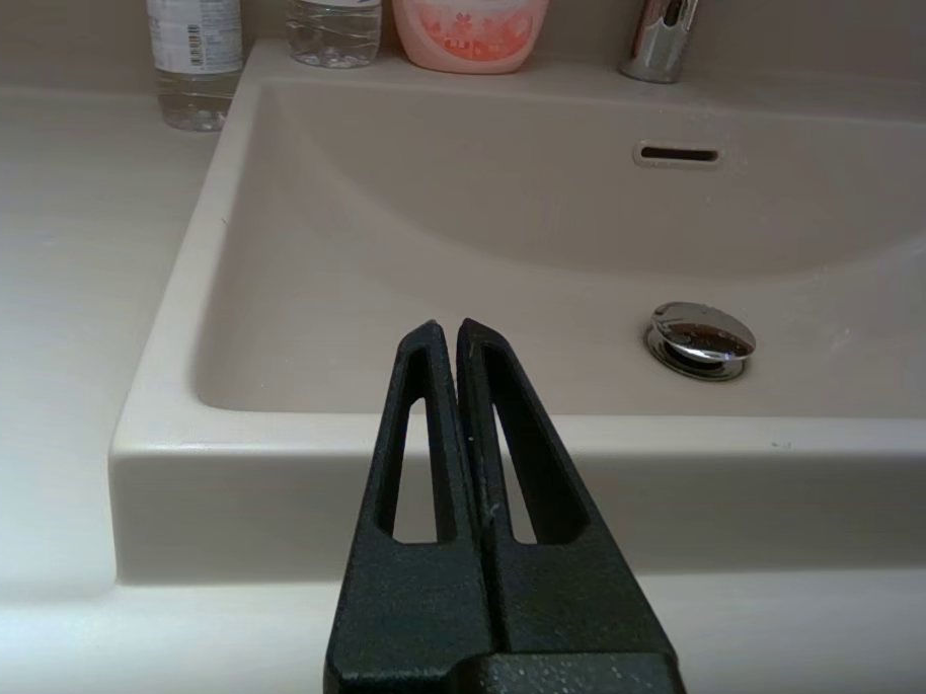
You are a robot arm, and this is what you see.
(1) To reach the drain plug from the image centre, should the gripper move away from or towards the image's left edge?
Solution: away from
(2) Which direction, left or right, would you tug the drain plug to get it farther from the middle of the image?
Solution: right
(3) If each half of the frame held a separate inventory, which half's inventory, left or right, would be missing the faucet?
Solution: left
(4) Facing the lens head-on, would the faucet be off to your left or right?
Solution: left
